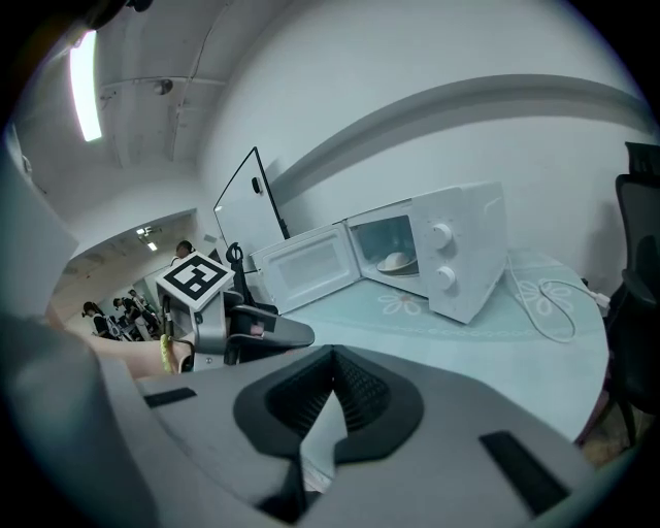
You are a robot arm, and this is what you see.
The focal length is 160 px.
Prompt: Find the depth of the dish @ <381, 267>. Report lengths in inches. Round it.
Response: 20 in

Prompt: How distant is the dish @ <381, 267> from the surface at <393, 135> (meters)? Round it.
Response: 0.77 m

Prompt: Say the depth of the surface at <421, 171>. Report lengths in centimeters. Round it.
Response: 69 cm

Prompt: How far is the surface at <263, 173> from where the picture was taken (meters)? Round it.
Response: 0.94 m

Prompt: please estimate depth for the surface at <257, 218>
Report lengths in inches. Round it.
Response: 45 in

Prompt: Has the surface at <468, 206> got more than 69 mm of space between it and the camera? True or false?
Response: True

